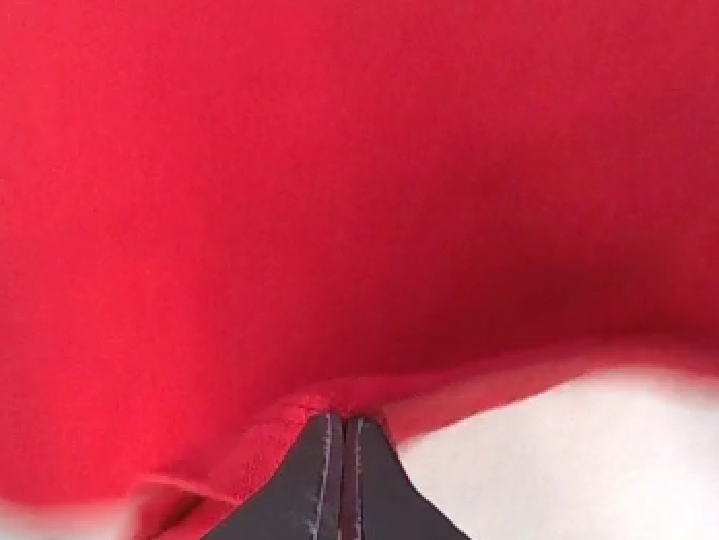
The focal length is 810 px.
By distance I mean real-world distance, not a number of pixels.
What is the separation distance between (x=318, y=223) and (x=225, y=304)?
56 mm

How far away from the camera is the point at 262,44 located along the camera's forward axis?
31.9 centimetres

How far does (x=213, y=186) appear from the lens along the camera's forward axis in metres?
0.34

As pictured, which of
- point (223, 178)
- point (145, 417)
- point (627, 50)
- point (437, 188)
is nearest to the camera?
point (627, 50)

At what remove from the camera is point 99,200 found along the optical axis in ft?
1.19

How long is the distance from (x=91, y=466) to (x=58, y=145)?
0.15 m

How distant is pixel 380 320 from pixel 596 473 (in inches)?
3.86

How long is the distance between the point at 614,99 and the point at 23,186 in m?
0.27

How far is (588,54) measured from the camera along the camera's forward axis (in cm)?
26.9

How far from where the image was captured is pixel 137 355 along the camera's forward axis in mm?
364

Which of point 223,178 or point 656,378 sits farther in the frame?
point 223,178

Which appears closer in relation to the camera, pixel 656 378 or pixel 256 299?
pixel 656 378

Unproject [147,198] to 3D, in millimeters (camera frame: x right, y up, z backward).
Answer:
(-91, 30, -351)

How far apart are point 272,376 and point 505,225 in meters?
0.12

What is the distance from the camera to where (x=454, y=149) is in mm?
292

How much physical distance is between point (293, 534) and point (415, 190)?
22.3cm

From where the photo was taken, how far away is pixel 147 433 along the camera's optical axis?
36.7 centimetres

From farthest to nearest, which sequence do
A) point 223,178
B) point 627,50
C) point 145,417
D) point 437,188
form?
1. point 145,417
2. point 223,178
3. point 437,188
4. point 627,50

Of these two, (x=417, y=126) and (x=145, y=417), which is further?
(x=145, y=417)

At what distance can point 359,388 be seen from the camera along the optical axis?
1.033 feet

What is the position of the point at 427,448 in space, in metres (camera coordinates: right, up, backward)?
(0.026, -0.070, -0.310)

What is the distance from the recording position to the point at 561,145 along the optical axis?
27.7 cm

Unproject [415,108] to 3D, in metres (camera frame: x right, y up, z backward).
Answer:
(0.020, 0.058, -0.297)
